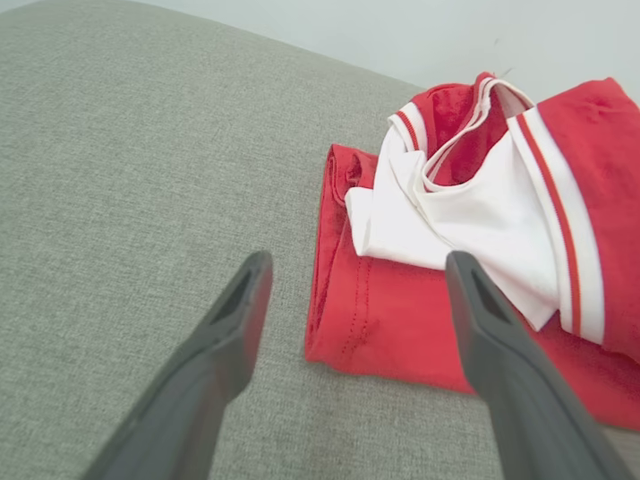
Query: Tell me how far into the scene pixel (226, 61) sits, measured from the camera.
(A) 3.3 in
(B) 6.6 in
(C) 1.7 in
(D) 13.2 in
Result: (D)
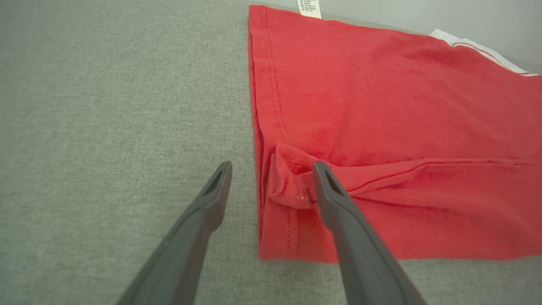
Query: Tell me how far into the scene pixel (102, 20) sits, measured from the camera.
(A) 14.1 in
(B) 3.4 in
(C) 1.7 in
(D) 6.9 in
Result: (D)
